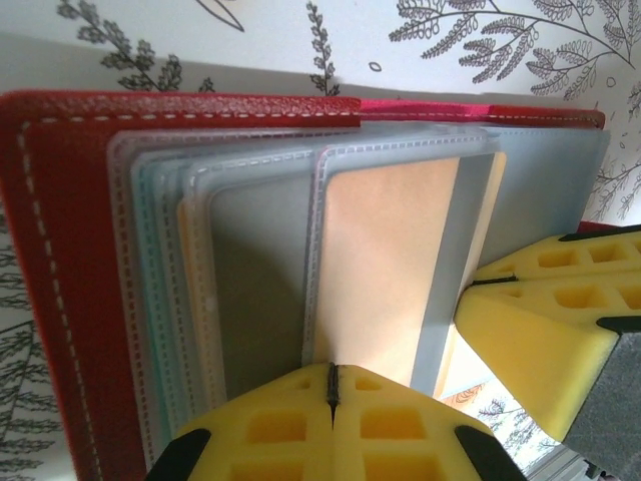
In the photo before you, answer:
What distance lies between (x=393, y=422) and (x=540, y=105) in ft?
0.33

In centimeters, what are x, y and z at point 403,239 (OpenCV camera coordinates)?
(1.8, 0.0, 8.8)

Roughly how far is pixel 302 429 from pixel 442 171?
0.06 metres

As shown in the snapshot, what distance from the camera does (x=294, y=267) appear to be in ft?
0.24

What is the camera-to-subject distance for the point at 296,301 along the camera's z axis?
0.08 metres

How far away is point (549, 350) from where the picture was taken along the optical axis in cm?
9.2

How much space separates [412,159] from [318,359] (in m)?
0.05

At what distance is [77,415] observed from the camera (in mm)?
68

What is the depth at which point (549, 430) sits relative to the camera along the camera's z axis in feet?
0.32

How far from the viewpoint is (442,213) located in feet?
0.30

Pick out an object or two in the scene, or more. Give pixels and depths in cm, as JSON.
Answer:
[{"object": "tan credit card", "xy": [390, 260], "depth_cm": 8.9}]

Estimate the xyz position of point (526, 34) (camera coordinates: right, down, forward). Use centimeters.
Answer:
(5.3, -5.4, 10.1)

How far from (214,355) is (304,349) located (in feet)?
0.07

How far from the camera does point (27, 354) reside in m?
0.07

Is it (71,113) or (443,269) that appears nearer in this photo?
(71,113)

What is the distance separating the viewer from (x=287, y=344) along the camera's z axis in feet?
0.27

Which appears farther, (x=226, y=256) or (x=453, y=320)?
(x=453, y=320)

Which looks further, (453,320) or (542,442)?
(542,442)
